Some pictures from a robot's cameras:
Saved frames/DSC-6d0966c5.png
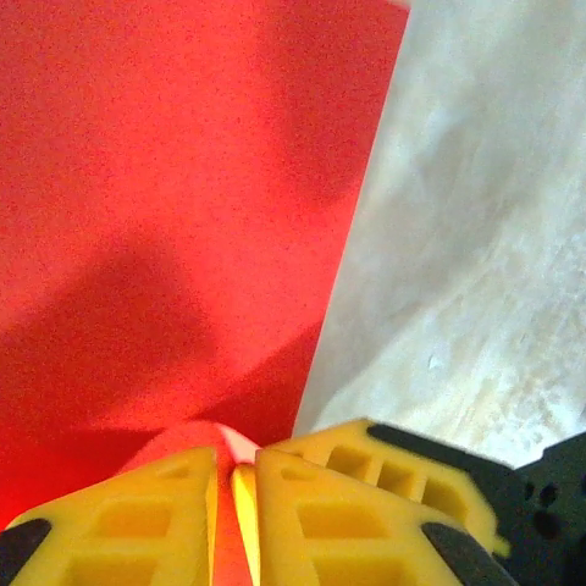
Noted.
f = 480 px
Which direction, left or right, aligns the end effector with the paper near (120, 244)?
The paper near (120, 244) is positioned to the gripper's left.

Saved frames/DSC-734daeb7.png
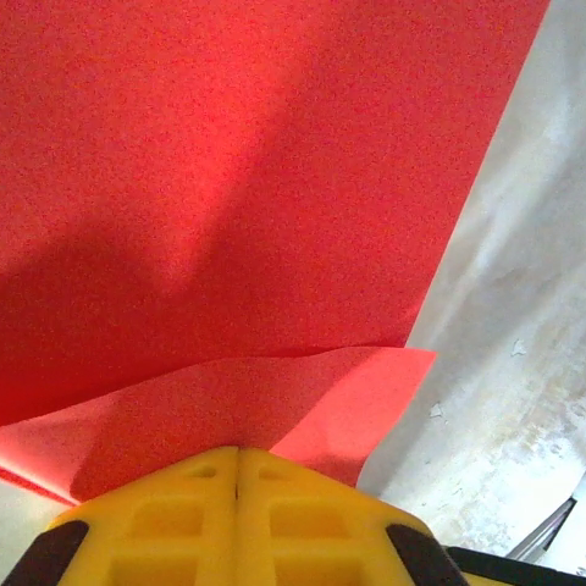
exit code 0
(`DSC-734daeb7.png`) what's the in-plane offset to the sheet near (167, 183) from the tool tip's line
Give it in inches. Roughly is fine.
To aim the arm at the sheet near (167, 183), jog it 0 inches left and 2 inches up.

